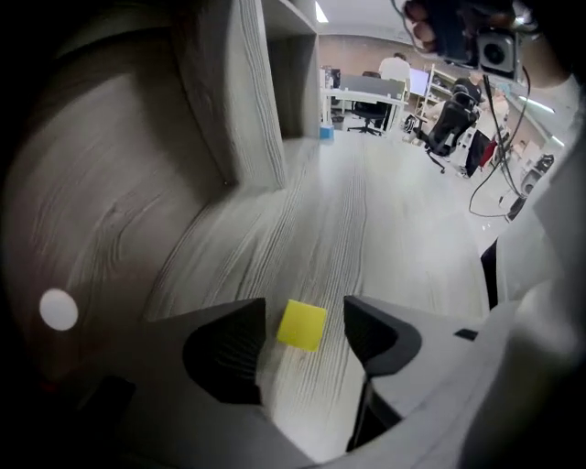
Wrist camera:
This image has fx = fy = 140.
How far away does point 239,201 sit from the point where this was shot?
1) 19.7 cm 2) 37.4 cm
1
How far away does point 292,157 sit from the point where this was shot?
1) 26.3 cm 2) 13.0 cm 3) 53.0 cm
1
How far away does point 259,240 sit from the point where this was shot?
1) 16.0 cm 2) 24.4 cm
1
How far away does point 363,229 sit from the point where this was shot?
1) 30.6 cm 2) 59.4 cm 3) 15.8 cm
3
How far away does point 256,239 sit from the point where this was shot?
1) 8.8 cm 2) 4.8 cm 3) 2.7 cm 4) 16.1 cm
4
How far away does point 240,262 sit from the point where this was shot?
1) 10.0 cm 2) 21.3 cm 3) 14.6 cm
3
